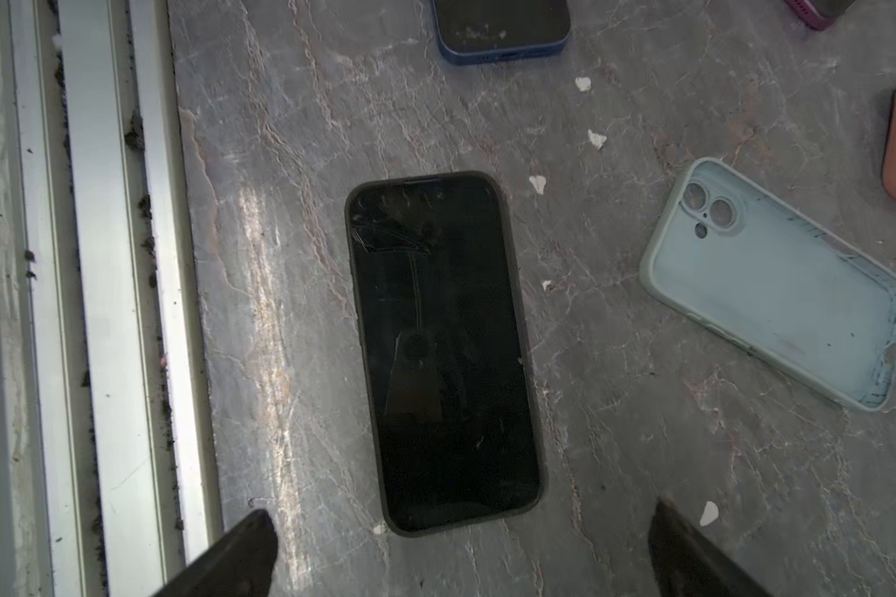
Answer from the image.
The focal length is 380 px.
(1) The gripper needs to line up with the aluminium rail; what side-to-side move does that take? Tell me briefly.
Solution: Just about 0.148 m left.
(2) How much left-right adjustment before the fingers are lined up with the blue case seen at 501,28? Tell me briefly.
Solution: Something like 0.024 m right.
(3) Would the gripper still be short of the aluminium rail after advancing 0.14 m in the direction it points? (Y/N)
Solution: N
(4) How much distance separates the camera from the dark case seen at 443,350? Tell me briefly.
Solution: Approximately 0.175 m.
(5) How far to the side of the end effector does the dark case seen at 443,350 lie? Tell me briefly.
Solution: Best guess: 0.005 m left.
